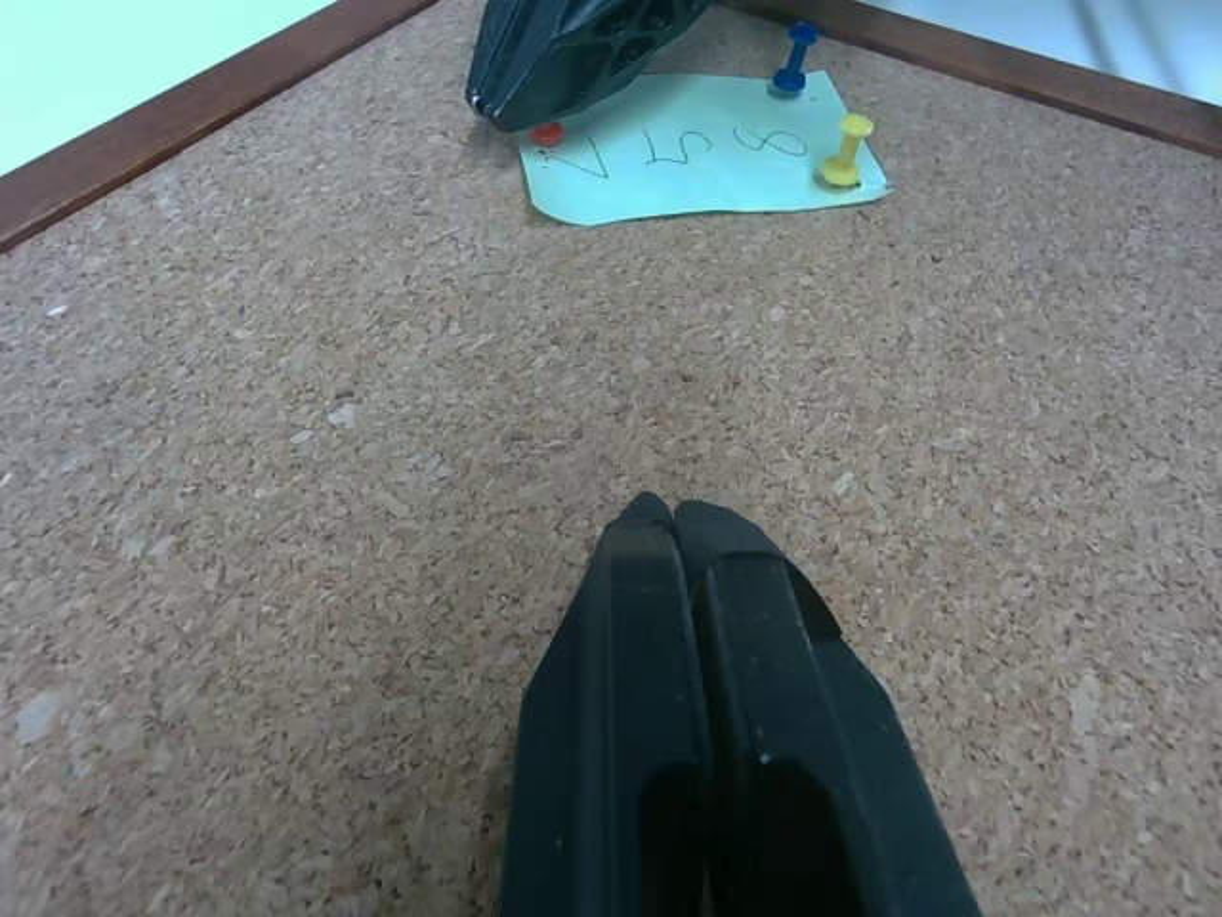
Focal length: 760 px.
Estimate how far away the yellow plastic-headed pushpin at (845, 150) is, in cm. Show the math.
Physical span ≈ 1.4 cm
Edge pixels: (837, 186), (855, 114)
Apparent span = √((855 − 837)² + (186 − 114)²) = 74 px
Distance from the camera = focal length × physical span ÷ apparent span = 760 × 1.4 ÷ 74 = 14.4 cm
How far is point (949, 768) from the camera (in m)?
0.088
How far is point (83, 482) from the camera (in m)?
0.108
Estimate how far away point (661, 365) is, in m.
0.124
